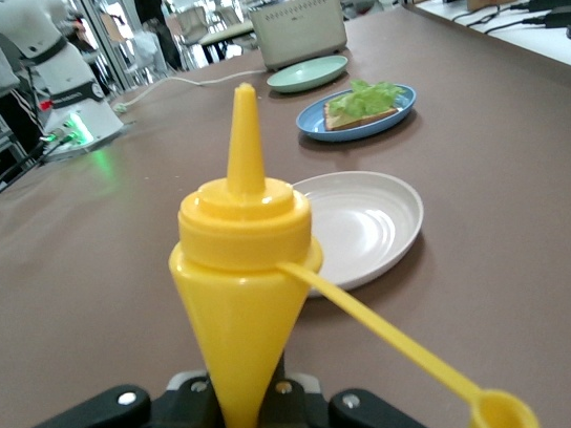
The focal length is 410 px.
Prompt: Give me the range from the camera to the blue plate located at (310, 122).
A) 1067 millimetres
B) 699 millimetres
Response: B)

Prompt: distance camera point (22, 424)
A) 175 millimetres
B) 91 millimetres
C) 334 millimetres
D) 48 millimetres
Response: C)

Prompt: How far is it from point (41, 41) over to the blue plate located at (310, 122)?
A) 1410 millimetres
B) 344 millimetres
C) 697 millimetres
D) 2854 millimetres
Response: C)

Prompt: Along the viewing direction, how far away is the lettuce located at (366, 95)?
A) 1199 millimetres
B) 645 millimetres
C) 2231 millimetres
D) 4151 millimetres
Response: B)

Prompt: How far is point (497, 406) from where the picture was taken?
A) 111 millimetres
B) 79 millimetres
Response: B)

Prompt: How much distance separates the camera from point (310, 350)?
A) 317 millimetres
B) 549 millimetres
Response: A)

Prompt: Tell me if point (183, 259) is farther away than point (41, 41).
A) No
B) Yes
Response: A)

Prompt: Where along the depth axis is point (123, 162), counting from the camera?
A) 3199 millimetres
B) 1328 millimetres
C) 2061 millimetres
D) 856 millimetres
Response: D)

